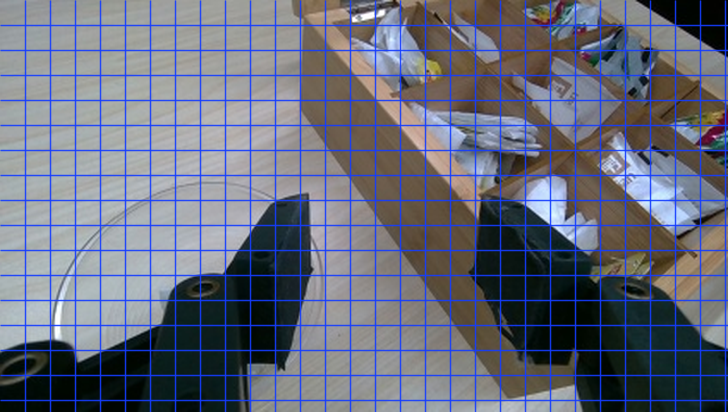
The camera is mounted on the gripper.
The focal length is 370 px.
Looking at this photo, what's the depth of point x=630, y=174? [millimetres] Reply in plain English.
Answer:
Looks like 212 millimetres.
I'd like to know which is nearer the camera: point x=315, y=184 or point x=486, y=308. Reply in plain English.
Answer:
Point x=486, y=308 is the nearer one.
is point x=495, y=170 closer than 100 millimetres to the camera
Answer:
nope
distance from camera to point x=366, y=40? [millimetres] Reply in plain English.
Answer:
Approximately 237 millimetres.
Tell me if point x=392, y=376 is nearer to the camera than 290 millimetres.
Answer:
yep
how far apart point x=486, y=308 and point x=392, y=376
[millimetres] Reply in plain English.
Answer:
My estimate is 59 millimetres.
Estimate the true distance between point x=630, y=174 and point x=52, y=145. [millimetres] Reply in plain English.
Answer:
I'd say 348 millimetres.
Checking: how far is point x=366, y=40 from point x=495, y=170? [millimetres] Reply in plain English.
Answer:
roughly 117 millimetres
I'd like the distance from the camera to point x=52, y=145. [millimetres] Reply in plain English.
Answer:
Approximately 230 millimetres.
